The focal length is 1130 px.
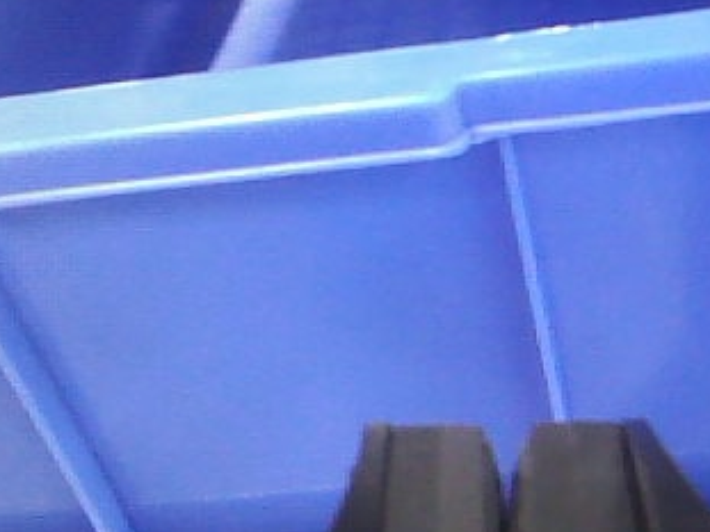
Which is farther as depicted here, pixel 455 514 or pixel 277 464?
pixel 277 464

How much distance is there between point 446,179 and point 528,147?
0.021m

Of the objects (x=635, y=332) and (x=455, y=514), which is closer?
(x=455, y=514)

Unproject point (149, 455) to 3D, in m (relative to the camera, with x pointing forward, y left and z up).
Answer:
(0.329, 0.056, -0.052)

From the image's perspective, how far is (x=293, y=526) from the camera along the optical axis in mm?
341

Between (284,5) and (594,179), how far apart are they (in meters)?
0.483

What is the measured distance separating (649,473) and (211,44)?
0.605m

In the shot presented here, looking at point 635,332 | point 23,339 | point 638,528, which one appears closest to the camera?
point 638,528

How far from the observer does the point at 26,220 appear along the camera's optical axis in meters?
0.275

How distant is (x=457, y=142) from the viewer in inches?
9.14

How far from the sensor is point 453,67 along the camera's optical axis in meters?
0.232

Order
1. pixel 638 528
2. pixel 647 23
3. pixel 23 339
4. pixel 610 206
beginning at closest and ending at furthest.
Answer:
pixel 638 528
pixel 647 23
pixel 610 206
pixel 23 339

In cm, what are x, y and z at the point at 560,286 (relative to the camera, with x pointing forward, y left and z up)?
(27.0, -5.0, -0.5)

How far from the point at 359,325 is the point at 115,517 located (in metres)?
0.108

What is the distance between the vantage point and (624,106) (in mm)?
225

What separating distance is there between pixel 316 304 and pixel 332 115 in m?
0.065

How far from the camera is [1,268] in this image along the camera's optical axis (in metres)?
0.287

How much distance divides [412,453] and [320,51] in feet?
1.819

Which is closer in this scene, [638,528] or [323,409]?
[638,528]

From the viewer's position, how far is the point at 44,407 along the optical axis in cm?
31.5

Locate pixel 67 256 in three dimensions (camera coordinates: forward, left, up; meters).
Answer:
(0.282, 0.068, 0.003)

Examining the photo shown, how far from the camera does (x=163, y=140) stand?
0.242m

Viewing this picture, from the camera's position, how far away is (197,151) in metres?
0.242
